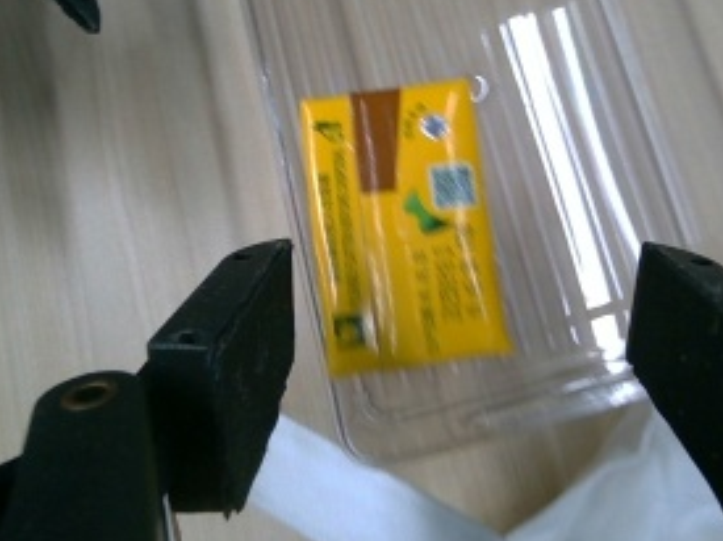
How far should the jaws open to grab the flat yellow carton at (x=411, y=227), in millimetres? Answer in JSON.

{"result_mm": 38}

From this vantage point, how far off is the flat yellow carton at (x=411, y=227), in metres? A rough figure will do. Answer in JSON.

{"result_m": 0.12}

